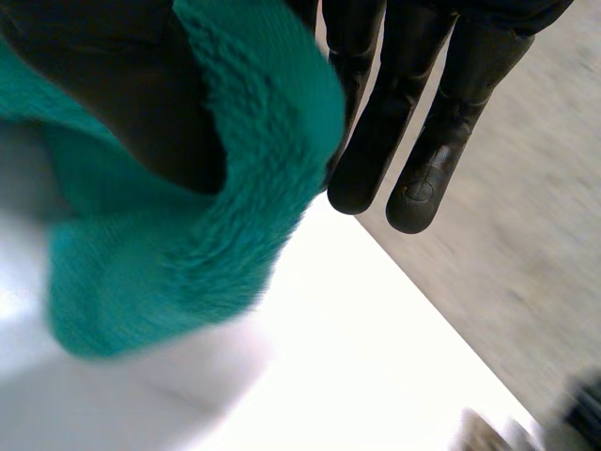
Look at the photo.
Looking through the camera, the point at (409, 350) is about 412mm away.
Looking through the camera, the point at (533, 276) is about 558mm away.
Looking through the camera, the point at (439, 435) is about 329mm away.
